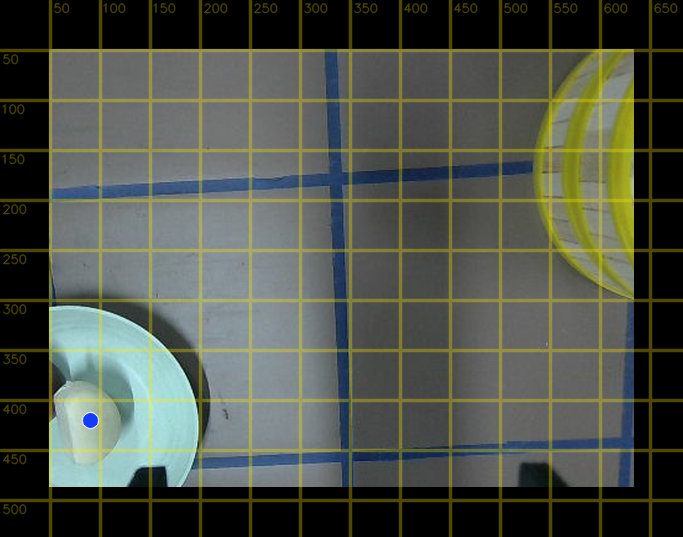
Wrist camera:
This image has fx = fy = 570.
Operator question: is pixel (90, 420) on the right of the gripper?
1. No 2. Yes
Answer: 1
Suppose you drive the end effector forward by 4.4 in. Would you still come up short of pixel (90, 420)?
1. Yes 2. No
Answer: 1
